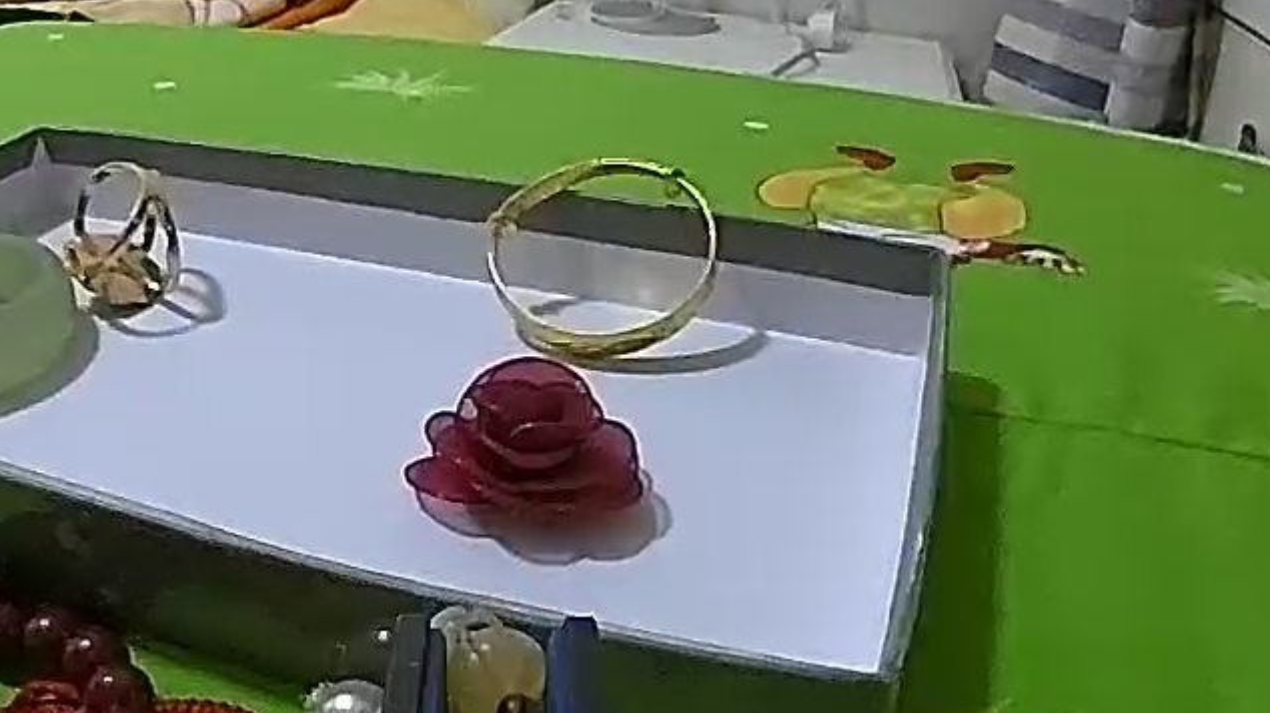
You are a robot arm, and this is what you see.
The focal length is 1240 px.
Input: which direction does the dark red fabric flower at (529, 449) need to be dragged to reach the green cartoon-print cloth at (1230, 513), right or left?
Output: right
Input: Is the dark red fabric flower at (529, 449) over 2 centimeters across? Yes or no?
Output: Yes.
